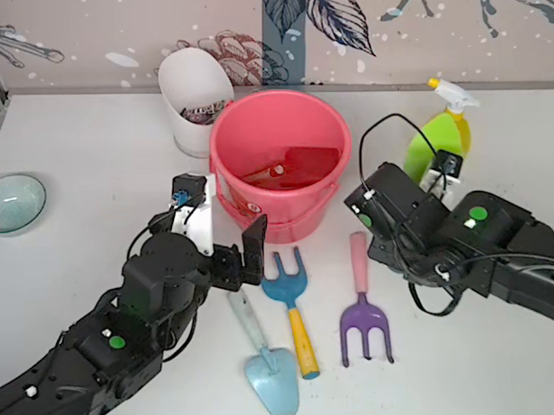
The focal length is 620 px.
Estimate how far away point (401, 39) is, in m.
1.223
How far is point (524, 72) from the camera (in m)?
1.255
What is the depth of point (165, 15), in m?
1.135
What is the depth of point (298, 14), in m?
1.174
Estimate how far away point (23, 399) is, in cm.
51.4
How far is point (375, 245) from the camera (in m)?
0.717
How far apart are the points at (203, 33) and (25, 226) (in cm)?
48.0
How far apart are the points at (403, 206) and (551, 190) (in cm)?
61.6
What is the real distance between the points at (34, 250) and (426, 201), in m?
0.684
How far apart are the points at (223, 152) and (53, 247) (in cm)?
34.6
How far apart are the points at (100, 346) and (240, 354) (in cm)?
35.0
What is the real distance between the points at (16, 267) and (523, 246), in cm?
77.4
